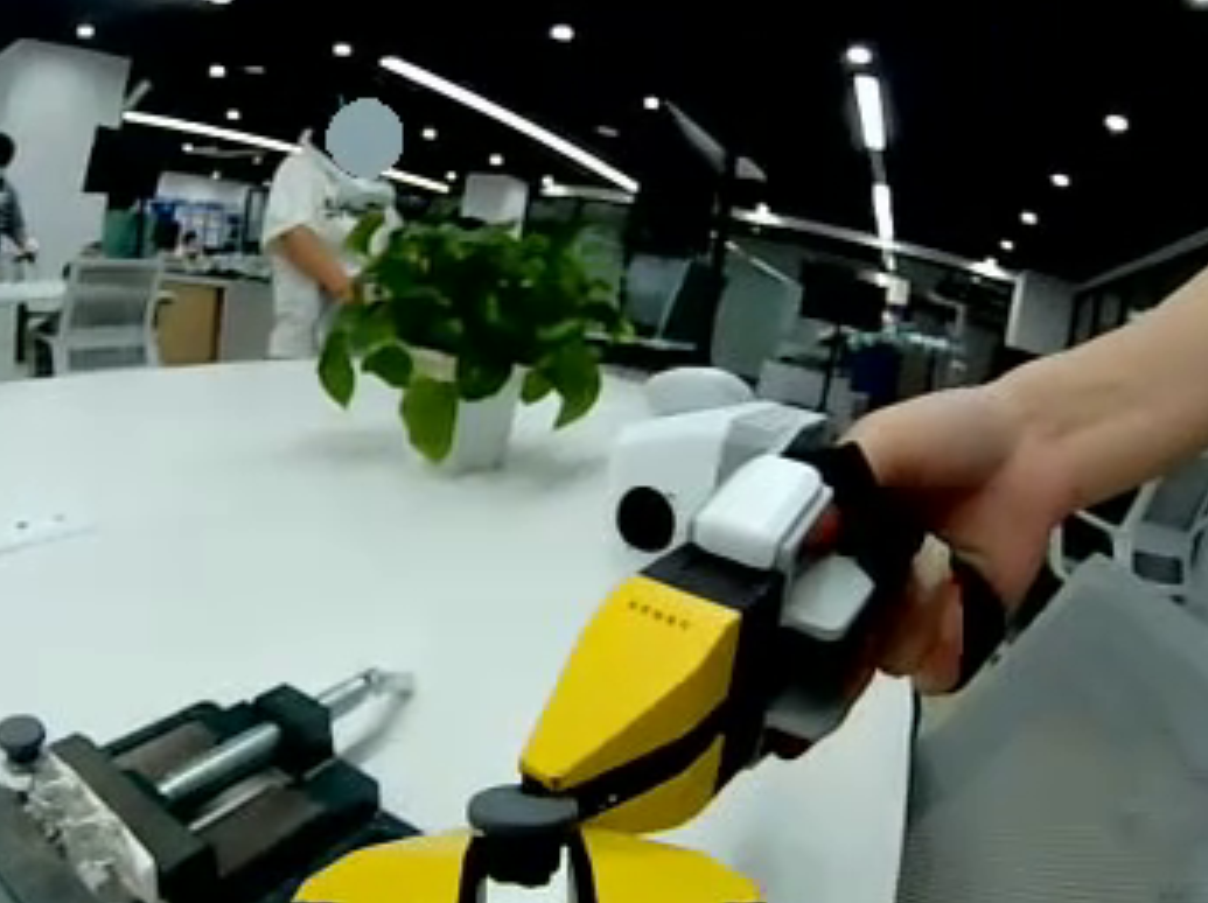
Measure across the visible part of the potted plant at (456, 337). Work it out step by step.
Physical size: about 29.2 cm
Endpoints: (344, 308), (601, 376)
Size in the image = sqrt((601 - 344)^2 + (376 - 308)^2) = 266 px
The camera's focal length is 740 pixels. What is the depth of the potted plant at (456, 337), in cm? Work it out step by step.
Depth = focal length * physical size / size in the image = 740 * 29.2 / 266 = 81.2 cm
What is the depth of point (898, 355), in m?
4.532
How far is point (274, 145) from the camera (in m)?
5.422
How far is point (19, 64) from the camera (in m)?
3.681
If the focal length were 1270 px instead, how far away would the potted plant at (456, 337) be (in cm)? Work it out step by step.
Depth = focal length * physical size / size in the image = 1270 * 29.2 / 266 = 139.4 cm
